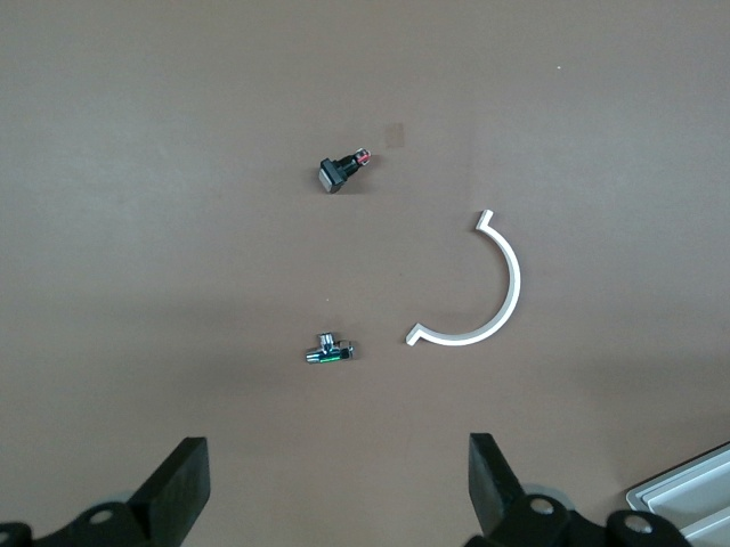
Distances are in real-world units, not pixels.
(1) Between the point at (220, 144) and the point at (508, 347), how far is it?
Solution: 45.0 cm
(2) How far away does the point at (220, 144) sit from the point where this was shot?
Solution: 55.7 cm
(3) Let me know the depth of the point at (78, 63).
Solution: 55.2 cm
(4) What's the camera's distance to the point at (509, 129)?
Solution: 54.2 cm
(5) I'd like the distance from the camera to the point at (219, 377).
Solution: 59.3 cm
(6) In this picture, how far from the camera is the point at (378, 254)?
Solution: 56.6 cm
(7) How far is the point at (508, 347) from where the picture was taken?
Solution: 57.3 cm
